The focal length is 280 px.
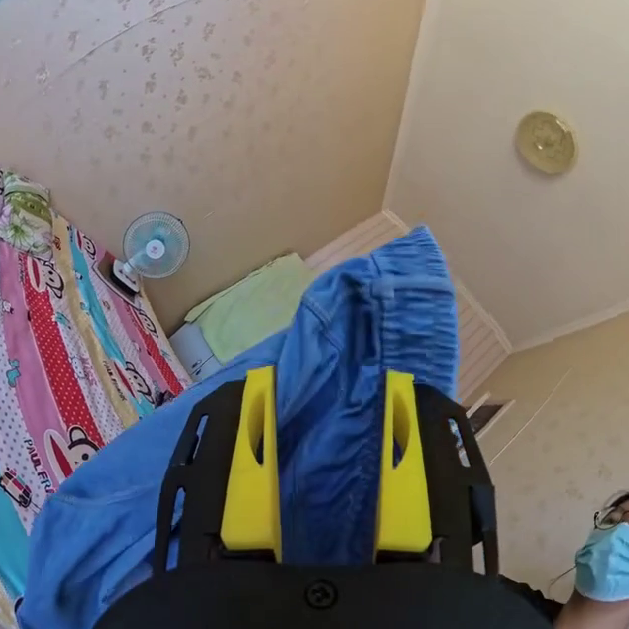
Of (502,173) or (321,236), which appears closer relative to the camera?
(502,173)

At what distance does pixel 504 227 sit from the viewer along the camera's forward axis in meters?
1.854

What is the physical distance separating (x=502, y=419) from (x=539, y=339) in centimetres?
113.8

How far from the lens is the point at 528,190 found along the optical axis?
4.851ft

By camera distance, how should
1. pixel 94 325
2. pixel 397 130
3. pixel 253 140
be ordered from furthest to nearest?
1. pixel 397 130
2. pixel 253 140
3. pixel 94 325

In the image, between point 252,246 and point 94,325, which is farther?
point 252,246

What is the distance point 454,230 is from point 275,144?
1689mm

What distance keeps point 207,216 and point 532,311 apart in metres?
2.685

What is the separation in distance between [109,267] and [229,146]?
935mm

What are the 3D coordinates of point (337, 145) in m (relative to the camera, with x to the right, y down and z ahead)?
(0.144, -1.260, 1.914)

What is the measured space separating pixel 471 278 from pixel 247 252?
6.899 feet

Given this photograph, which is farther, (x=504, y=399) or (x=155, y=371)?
(x=504, y=399)

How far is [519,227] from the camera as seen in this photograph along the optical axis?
172.4 cm

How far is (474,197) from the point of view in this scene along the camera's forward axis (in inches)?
76.16

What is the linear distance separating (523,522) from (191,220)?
2343 millimetres

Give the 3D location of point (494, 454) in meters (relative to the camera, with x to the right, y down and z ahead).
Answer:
(1.045, 0.758, 1.257)

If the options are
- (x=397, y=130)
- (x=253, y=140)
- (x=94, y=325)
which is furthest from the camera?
(x=397, y=130)

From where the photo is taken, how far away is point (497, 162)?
1.555 meters

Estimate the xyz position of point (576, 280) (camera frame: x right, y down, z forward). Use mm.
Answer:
(1853, -363, 1487)

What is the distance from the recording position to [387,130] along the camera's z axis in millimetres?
2011

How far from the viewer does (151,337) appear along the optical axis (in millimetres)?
1278

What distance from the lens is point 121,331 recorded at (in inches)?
41.72

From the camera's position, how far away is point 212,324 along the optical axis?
2.317m
